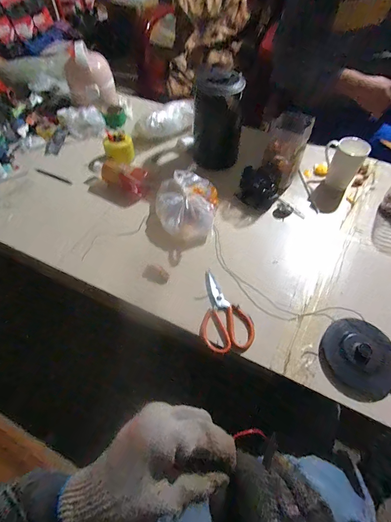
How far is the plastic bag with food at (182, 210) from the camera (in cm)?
74.2
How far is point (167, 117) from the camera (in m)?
0.912
